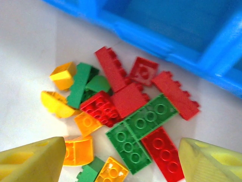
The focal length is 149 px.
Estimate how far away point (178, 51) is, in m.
0.156
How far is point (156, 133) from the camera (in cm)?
18.8
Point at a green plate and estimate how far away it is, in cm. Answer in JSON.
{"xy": [151, 115], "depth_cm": 19.3}
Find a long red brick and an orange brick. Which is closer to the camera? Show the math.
Long red brick: at (176, 95), depth: about 17.6 cm
Orange brick: at (87, 123), depth: about 21.2 cm
Compare the depths: 17.6 < 21.2
Closer: long red brick
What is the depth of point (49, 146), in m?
0.076
